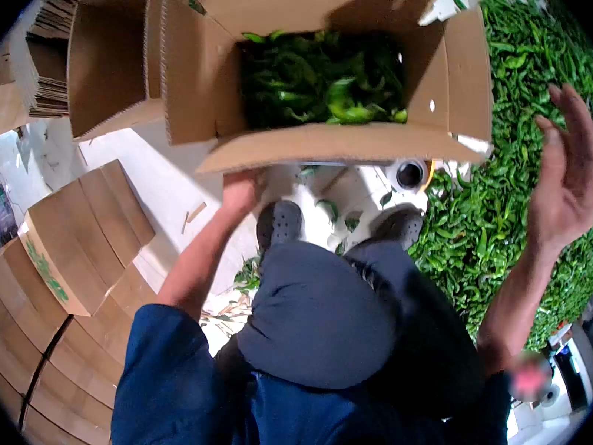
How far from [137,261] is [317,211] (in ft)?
2.256

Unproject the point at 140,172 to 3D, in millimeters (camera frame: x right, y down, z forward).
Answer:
(-476, -155, 565)

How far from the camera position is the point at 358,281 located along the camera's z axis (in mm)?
236

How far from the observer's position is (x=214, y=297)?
779 mm

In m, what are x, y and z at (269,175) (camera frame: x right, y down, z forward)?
(-0.068, -0.116, 0.557)

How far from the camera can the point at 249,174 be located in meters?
0.470

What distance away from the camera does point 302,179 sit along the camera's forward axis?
1.820 feet

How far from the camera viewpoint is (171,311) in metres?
0.251

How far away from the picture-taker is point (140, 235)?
582 millimetres

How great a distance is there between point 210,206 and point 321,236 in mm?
323

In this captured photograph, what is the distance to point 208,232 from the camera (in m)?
0.404

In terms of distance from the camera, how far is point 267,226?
577 mm

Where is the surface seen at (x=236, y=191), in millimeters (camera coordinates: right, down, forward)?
(-125, -64, 460)

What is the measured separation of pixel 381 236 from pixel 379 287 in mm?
183

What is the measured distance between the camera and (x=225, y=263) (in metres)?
0.695
